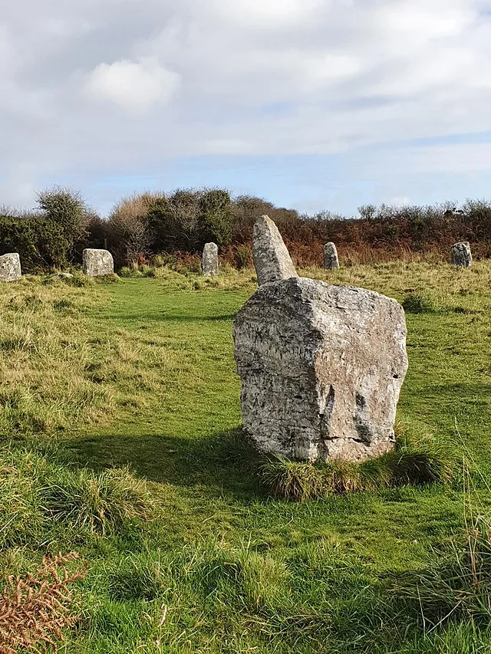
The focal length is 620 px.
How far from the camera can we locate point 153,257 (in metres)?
30.3

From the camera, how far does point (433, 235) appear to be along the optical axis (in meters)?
33.6

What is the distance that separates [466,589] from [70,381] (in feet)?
21.6

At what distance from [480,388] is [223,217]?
25.6 m

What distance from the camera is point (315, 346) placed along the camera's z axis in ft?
19.1

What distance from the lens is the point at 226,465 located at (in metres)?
6.41

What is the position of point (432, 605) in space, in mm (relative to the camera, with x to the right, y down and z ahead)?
(1142, 1702, 3795)

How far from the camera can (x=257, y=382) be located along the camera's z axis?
247 inches

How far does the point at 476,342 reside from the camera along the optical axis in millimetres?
11883

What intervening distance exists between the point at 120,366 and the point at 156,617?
21.6 feet

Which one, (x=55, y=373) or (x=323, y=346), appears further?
(x=55, y=373)

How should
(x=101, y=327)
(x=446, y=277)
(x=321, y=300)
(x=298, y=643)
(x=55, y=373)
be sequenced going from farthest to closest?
(x=446, y=277) > (x=101, y=327) > (x=55, y=373) > (x=321, y=300) > (x=298, y=643)

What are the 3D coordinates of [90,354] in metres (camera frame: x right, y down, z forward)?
(-2.70, 0.48, 10.78)

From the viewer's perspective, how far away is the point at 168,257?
29.9 metres

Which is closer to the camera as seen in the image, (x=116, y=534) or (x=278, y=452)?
(x=116, y=534)

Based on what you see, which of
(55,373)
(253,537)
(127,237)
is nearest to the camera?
(253,537)

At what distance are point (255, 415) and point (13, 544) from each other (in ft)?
8.32

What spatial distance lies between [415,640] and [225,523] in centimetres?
214

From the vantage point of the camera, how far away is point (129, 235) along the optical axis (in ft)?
108

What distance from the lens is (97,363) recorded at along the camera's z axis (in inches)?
406

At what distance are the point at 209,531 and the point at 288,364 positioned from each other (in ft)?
5.73

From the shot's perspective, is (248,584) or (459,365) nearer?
(248,584)

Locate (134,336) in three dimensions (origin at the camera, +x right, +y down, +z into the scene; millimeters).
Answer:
(-2202, 183, 12336)
